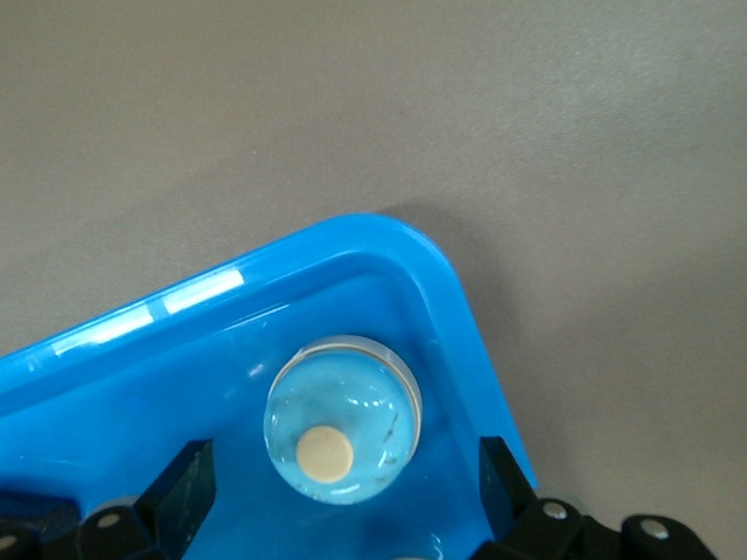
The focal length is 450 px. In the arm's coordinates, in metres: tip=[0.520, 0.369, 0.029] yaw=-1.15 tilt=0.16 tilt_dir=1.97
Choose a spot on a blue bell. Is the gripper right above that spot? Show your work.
Blue bell: pixel (342, 419)
Where the gripper would land: (346, 446)
Error right in the picture ~ 0.002 m
Error up in the picture ~ 0.016 m
Picture right, in the arm's axes = (cos(yaw), sin(yaw)) = (cos(-1.15), sin(-1.15)) = (0.408, -0.913)
Picture up, in the arm's axes = (-sin(yaw), cos(yaw)) = (0.913, 0.408)
Move = error right * picture right + error up * picture up = 0.002 * (0.408, -0.913) + 0.016 * (0.913, 0.408) = (0.015, 0.005) m
Goal = tip + move = (0.520, 0.369) + (0.015, 0.005) = (0.535, 0.374) m
Length of the move = sqrt(0.015**2 + 0.005**2) = 0.016 m
Lined up (within 0.02 m)? 0.016 < 0.02, so yes
